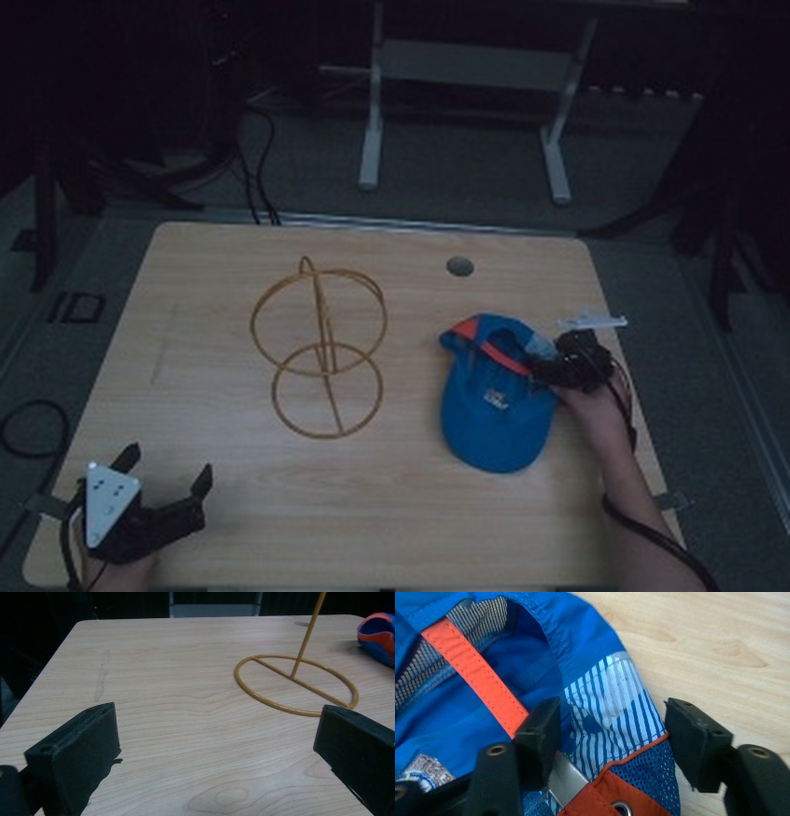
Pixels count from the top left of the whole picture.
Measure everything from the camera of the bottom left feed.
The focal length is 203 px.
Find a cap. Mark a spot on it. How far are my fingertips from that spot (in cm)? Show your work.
Where the fingertips would meet: at (214, 717), depth ≈ 11.4 cm
Cap: at (379, 634), depth ≈ 32.8 cm
Forward = object depth - fingertip depth = 32.8 - 11.4 = 21.4 cm
Right of the fingertips ≈ 28.8 cm
Down from the fingertips ≈ -12.1 cm
Distance = √(forward² + right² + down²) = √(21.4² + 28.8² + (-12.1)²) = 37.9 cm
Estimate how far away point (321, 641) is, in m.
0.423
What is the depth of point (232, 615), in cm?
182.3
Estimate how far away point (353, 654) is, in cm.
37.3
